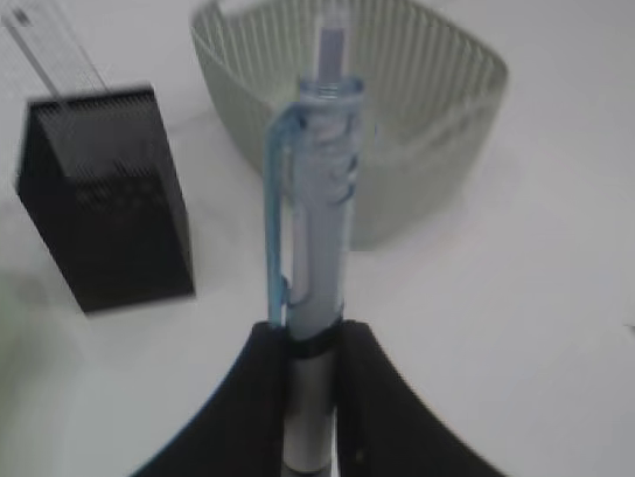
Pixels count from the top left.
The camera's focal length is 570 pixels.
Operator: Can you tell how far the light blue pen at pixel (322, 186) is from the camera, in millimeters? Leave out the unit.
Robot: 99
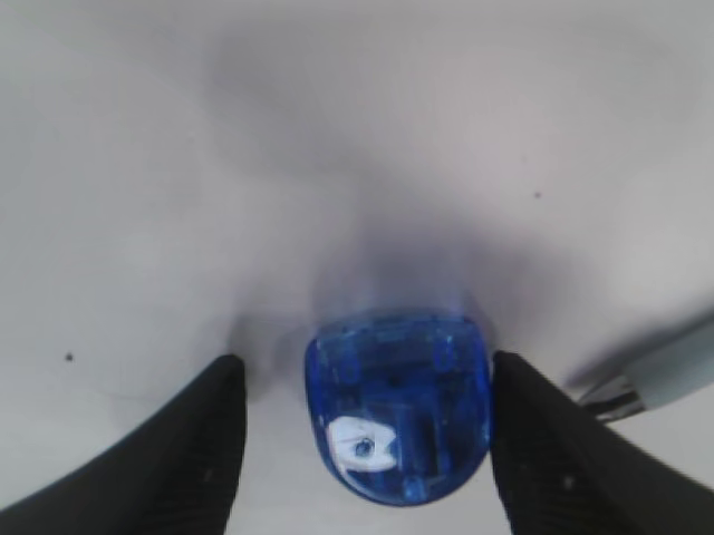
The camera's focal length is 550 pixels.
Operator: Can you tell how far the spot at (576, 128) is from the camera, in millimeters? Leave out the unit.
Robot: 103
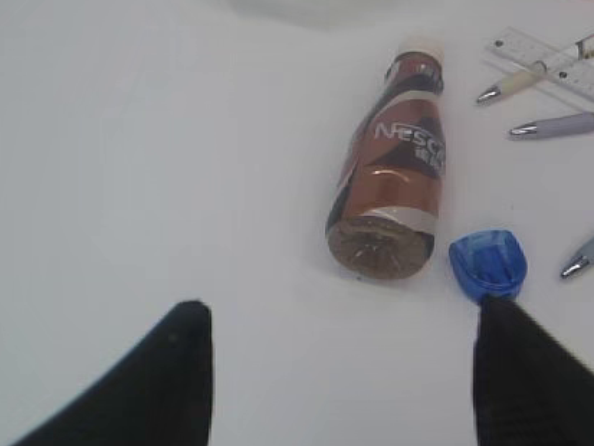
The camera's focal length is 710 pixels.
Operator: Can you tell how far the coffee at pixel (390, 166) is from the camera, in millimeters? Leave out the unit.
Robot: 371
